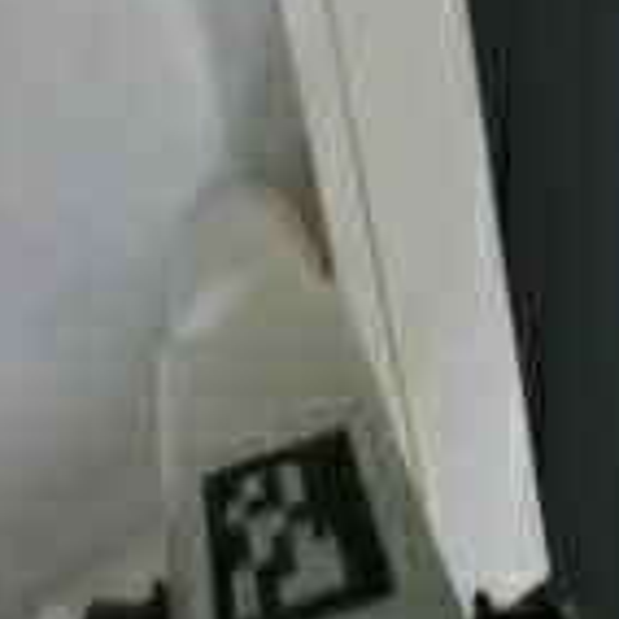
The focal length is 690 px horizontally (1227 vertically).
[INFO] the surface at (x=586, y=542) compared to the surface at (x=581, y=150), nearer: surface at (x=581, y=150)
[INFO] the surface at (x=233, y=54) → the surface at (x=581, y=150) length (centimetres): 8
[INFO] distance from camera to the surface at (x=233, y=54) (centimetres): 14
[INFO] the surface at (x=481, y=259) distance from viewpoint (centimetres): 13
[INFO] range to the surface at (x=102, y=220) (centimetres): 14
